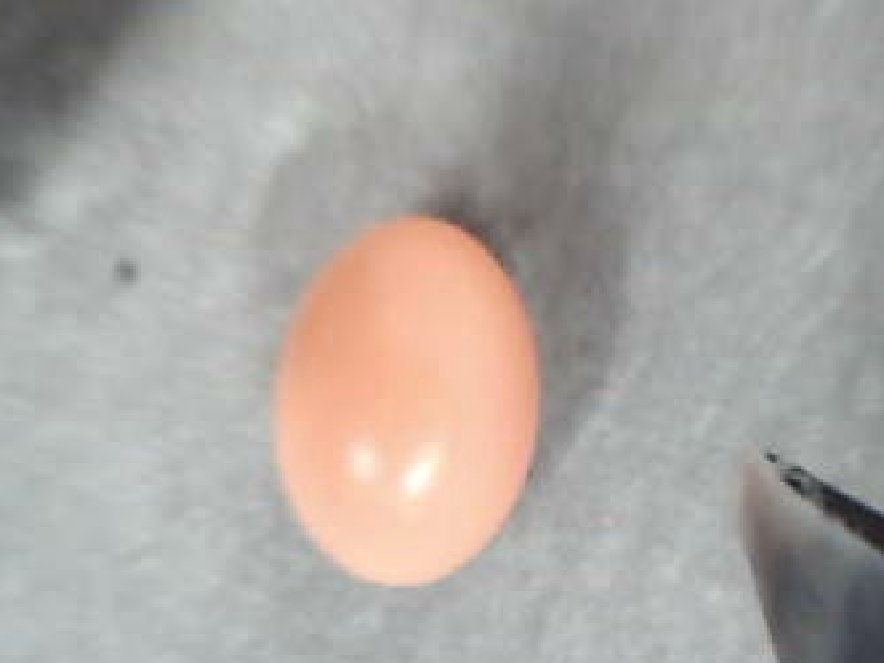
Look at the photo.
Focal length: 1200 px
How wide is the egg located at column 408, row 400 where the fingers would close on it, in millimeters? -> About 42 millimeters.
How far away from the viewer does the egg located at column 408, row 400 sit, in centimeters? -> About 18.2 centimeters.
